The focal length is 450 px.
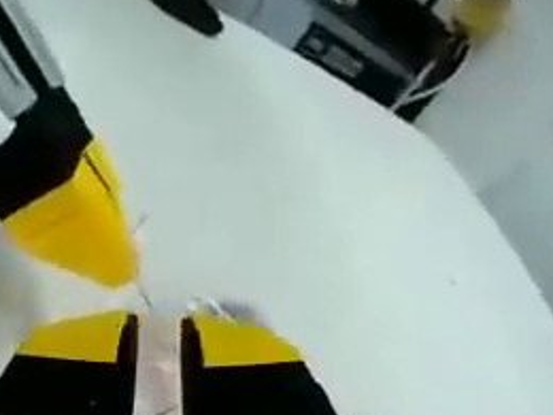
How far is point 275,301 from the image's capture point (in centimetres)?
26.7

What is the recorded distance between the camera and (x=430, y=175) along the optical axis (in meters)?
0.829

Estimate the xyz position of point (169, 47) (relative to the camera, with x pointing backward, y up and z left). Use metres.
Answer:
(-0.405, 0.154, 0.101)

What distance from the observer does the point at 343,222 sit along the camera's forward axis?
1.339 feet

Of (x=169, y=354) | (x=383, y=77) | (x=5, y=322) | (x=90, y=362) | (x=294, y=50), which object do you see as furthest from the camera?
(x=383, y=77)

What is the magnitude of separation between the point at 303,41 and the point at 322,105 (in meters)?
1.631

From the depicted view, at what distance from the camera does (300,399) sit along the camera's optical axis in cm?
7.9

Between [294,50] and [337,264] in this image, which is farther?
[294,50]

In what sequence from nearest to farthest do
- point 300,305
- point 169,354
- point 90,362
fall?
point 90,362, point 169,354, point 300,305

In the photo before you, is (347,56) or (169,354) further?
(347,56)

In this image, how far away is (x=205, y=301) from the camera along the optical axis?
0.225 meters

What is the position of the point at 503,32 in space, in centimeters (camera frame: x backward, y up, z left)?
(-228.4, 89.4, -140.5)

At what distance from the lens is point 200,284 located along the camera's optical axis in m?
0.231

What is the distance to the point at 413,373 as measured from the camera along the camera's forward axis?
325 mm

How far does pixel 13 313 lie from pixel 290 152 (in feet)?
1.041

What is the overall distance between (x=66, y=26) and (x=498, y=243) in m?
0.913

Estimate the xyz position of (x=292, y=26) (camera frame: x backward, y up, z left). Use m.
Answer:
(-2.125, 0.886, -0.108)

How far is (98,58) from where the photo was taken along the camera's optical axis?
0.994 ft

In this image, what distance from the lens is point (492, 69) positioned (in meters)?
2.329

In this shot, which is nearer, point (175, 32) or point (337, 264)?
point (337, 264)

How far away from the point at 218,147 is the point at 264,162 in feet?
0.175

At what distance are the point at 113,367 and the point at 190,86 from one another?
1.081ft

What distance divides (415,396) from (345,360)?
8.2 cm
